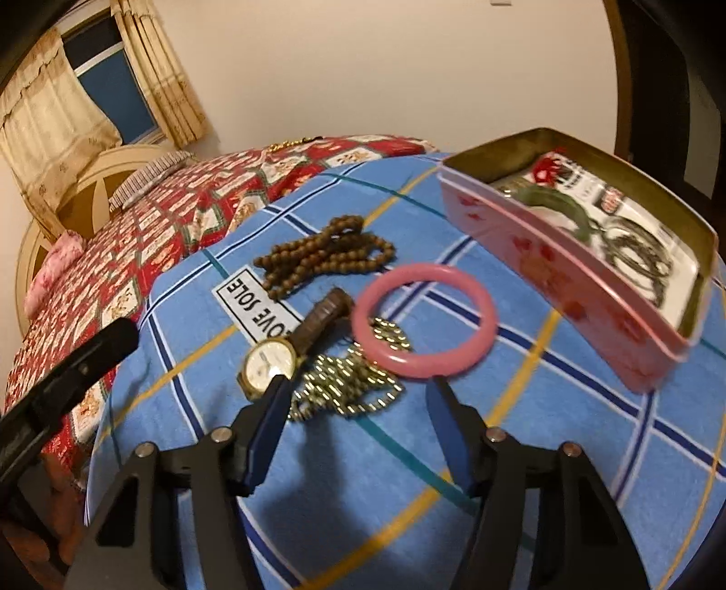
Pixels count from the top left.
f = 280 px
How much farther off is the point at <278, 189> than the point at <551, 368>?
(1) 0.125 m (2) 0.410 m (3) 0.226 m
3
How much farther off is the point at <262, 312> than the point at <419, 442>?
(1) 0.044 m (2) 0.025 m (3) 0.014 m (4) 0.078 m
4
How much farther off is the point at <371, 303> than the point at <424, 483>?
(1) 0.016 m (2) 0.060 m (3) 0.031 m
2
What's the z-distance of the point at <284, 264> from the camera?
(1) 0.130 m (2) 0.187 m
2
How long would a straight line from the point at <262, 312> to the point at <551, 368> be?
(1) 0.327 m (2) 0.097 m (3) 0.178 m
3
